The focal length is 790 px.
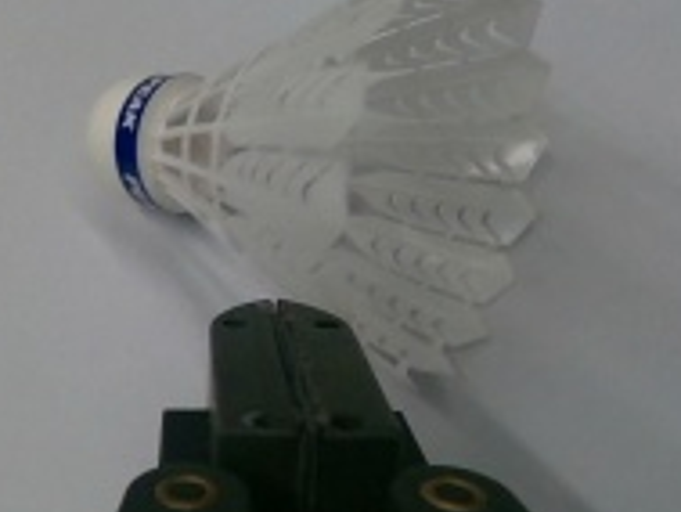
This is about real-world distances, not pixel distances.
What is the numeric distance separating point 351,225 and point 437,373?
26 mm

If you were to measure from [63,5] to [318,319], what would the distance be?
13.4 centimetres

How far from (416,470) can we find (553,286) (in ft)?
0.24

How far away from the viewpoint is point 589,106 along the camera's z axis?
0.16 metres

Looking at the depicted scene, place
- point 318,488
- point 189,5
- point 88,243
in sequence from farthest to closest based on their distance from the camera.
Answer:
point 189,5
point 88,243
point 318,488

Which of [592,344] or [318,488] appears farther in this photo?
[592,344]

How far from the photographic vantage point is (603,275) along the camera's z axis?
14.2 cm

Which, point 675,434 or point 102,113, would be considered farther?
point 102,113

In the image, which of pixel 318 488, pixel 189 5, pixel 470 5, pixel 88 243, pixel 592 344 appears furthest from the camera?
pixel 189 5

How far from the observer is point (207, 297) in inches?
5.75

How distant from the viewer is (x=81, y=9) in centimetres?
19.4

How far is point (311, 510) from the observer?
7.6 centimetres

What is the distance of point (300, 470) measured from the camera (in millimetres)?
76

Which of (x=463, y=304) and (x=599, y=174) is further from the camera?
(x=599, y=174)

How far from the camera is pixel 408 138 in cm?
11.1

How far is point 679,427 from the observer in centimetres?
12.7

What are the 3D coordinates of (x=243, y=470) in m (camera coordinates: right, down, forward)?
(-0.010, 0.021, 0.076)

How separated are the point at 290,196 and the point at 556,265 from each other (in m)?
0.06

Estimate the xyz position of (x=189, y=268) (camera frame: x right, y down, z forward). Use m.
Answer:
(-0.029, 0.002, 0.150)

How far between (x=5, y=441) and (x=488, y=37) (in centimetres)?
10.6

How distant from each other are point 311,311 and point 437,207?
0.079 ft

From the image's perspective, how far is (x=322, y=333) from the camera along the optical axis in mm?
98

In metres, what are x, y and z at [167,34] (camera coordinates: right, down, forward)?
(-0.041, -0.053, 0.185)
